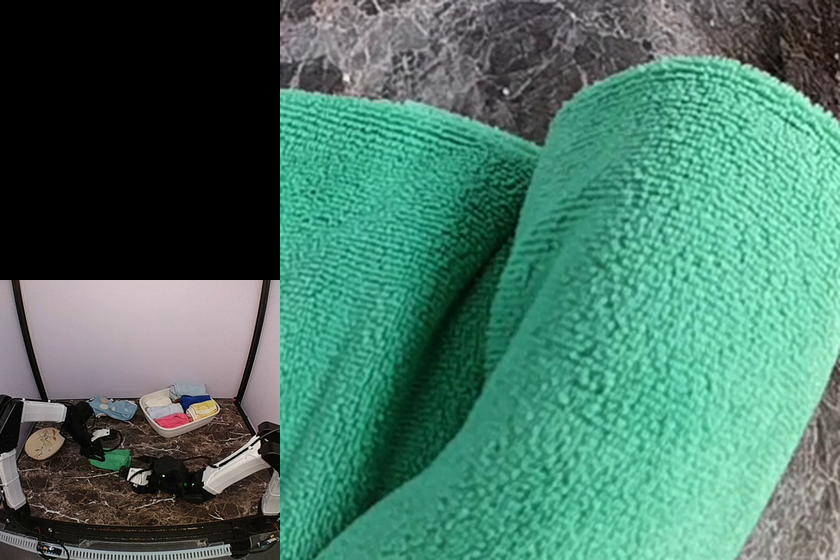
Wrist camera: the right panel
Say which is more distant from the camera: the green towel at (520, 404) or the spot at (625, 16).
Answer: Probably the spot at (625, 16).
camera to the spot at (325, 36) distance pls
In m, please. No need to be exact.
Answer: Estimated at 0.13 m.
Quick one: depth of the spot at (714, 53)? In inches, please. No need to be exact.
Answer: Its depth is about 7 in.
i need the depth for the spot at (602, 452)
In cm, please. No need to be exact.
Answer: Estimated at 7 cm.
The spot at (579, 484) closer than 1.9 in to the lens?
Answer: no
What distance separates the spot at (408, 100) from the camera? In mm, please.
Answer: Roughly 134 mm from the viewpoint.
